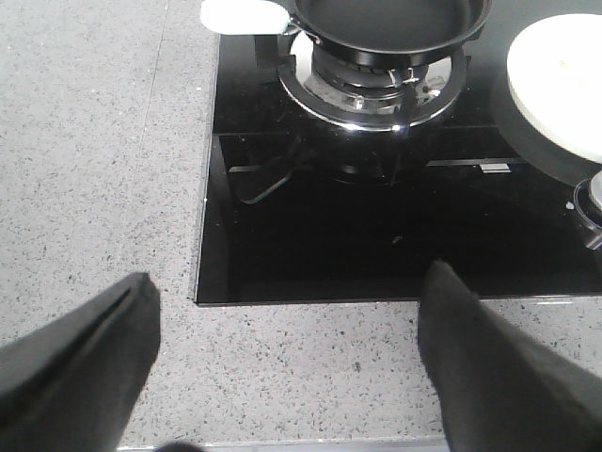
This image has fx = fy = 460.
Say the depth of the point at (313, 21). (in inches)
about 15 in

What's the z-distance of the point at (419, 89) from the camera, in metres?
about 0.42 m

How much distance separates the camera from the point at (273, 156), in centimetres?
about 39 cm

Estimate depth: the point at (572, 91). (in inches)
about 17 in

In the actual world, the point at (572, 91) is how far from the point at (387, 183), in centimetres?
about 20 cm

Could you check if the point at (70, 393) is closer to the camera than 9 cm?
yes

